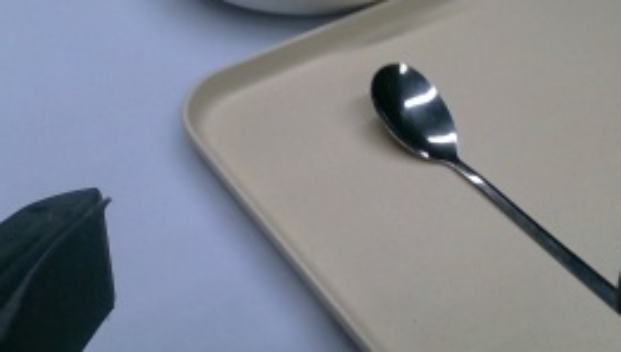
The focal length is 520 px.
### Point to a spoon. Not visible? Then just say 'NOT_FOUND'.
(424, 122)

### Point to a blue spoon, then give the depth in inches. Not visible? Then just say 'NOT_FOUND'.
NOT_FOUND

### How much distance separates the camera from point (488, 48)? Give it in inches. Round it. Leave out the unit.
11

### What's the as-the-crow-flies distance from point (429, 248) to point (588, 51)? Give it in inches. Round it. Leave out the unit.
7

